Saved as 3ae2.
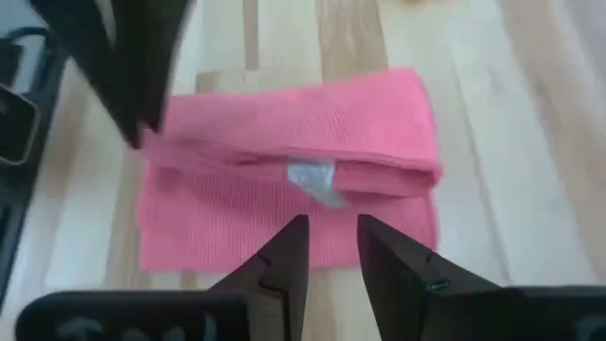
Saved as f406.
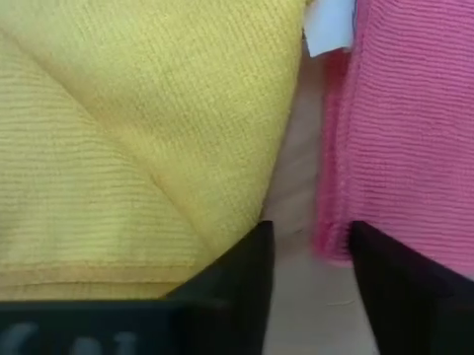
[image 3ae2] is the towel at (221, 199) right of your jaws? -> no
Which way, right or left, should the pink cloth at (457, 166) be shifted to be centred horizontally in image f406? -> left
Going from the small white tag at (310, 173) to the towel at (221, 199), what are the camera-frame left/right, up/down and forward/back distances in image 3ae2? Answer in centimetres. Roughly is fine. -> 5 to the left / 2 down / 5 forward
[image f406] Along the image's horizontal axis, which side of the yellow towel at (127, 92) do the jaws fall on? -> right
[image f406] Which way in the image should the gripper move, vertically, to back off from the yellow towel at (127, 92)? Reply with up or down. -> down
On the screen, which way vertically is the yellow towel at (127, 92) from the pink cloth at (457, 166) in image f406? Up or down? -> up
